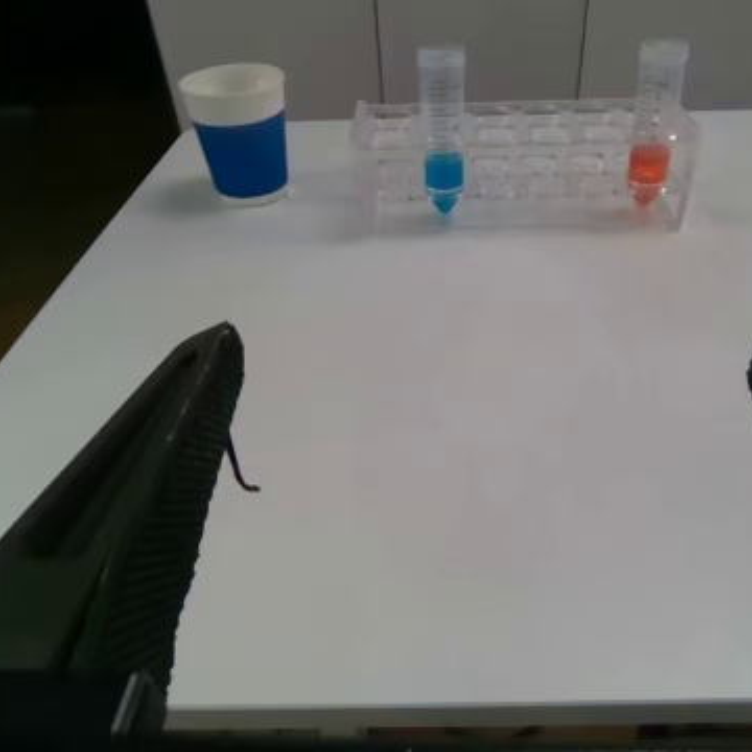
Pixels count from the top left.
Prompt: How far from the camera would you say the blue-pigment test tube seen at <437, 59> is? Round it.
Response: Seen from the camera, the blue-pigment test tube seen at <437, 59> lies at a depth of 44 cm.

Prompt: How far from the camera would you say the cup seen at <232, 92> is? Round it.
Response: Seen from the camera, the cup seen at <232, 92> lies at a depth of 48 cm.

Prompt: how wide would u say the cup seen at <232, 92> is
Round it.
Response: The physical width of the cup seen at <232, 92> comes out to 6 cm.

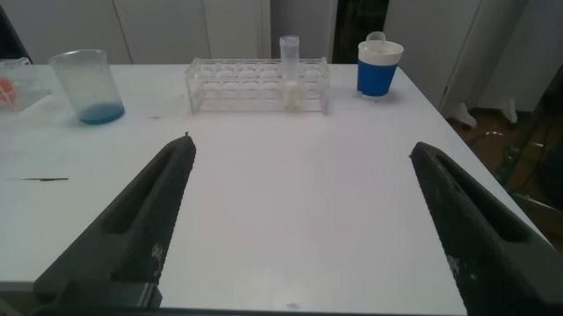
Prompt: How far from the camera would you say the cup seen at <380, 52> is? Round it.
Response: Seen from the camera, the cup seen at <380, 52> lies at a depth of 50 cm.

